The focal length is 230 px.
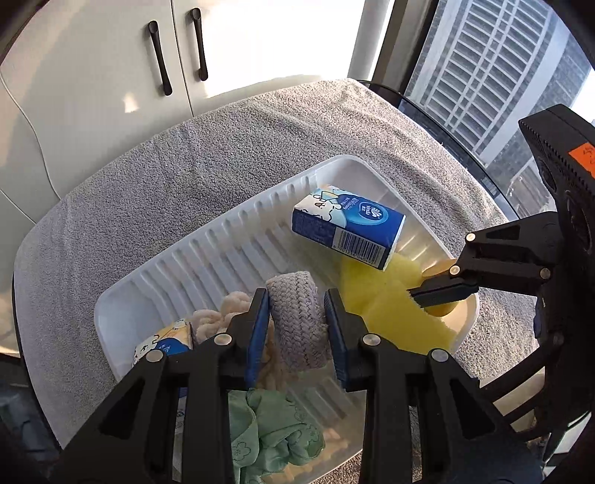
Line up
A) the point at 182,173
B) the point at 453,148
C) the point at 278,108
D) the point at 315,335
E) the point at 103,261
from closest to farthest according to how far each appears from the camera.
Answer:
1. the point at 315,335
2. the point at 103,261
3. the point at 182,173
4. the point at 278,108
5. the point at 453,148

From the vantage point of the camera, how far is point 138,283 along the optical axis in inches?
5.58

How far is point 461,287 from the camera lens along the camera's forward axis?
110 millimetres

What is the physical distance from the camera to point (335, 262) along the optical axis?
0.619ft

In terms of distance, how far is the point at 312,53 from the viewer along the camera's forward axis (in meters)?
0.357

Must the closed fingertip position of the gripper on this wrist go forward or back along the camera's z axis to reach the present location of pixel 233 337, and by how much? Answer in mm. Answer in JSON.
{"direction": "back", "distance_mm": 52}

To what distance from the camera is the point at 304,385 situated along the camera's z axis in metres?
0.144

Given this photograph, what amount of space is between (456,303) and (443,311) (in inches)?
0.53

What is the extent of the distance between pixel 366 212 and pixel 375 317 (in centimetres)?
7.4

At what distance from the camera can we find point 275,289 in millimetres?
114

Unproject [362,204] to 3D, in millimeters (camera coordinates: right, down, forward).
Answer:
(50, -25, 166)

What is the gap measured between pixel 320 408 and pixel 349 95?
407 mm

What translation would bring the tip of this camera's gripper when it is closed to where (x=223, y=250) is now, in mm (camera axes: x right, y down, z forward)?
(-58, -25, 47)

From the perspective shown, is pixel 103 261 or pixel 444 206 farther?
pixel 444 206

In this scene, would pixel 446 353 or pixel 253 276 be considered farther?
pixel 253 276

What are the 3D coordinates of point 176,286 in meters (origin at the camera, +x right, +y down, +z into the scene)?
(-0.096, 0.039, 0.165)

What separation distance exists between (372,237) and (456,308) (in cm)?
11.6

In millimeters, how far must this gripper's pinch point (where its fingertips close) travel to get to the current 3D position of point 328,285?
56

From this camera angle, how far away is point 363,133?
271mm

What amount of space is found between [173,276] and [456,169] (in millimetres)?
374

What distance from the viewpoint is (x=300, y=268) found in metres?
0.184

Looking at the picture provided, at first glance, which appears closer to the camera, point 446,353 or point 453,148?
point 446,353

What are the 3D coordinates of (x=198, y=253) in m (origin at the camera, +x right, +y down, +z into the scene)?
(-0.074, 0.012, 0.165)

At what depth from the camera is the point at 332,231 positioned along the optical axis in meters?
0.153

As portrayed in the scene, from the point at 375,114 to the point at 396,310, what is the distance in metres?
0.299

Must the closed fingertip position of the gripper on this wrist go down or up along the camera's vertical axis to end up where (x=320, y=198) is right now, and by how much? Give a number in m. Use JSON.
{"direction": "up", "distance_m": 0.064}

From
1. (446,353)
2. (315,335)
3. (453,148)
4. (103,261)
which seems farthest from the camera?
(453,148)
